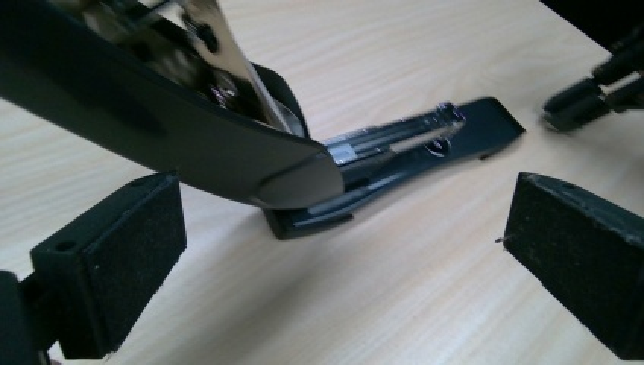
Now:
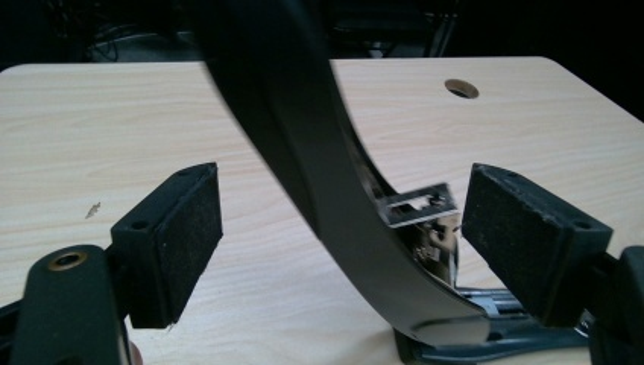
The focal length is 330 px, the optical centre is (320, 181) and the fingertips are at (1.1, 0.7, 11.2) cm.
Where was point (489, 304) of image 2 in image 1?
[347, 150]
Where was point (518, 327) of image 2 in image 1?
[379, 165]
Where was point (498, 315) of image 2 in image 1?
[356, 157]
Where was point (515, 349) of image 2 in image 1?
[384, 188]
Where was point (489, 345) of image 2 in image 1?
[361, 193]
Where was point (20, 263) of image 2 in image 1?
out of view
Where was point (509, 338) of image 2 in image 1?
[377, 180]
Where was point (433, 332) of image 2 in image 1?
[279, 189]
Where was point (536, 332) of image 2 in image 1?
[400, 165]
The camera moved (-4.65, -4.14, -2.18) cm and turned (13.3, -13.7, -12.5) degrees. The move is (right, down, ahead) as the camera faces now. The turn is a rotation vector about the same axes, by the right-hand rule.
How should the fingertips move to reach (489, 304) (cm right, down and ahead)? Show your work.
In image 1: (347, 150)
Lens distortion: small
Without the rotation = (347, 150) rotated by (-13.3, 13.7, 12.5) degrees = (428, 243)
Parallax in x = 428 - 489 = -61 px
Pixels from centre = 428 - 320 = 108 px
Depth = (focal length * move right - pixels from centre * move ahead) / parallax = (330 * (-4.65) - 108 * (-2.18)) / (-61) = (-1534.5 - (-235.44)) / (-61) = -1299.06 / (-61) = 21.3 cm
Right of the camera = (x - centre x) * depth / focal length = (489 - 320) * 21.3 / 330 = 10.9 cm
Down from the camera = (y - centre y) * depth / focal length = (304 - 181) * 21.3 / 330 = 7.9 cm
Offset = (right, down, depth) - fingertips = (10.9, 7.9, 21.3) - (1.1, 0.7, 11.2) = (9.8, 7.2, 10.1) cm
Would closing now pinch that exact spot? no
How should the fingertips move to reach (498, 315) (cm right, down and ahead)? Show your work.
In image 1: (356, 157)
Lens distortion: small
Without the rotation = (356, 157) rotated by (-13.3, 13.7, 12.5) degrees = (436, 253)
Parallax in x = 436 - 498 = -62 px
Pixels from centre = 436 - 320 = 116 px
Depth = (focal length * move right - pixels from centre * move ahead) / parallax = (330 * (-4.65) - 116 * (-2.18)) / (-62) = (-1534.5 - (-252.88)) / (-62) = -1281.62 / (-62) = 20.7 cm
Right of the camera: about 11.4 cm
Down from the camera: about 8.4 cm
Offset = (right, down, depth) - fingertips = (11.4, 8.4, 20.7) - (1.1, 0.7, 11.2) = (10.3, 7.7, 9.5) cm
Would closing now pinch that exact spot? no
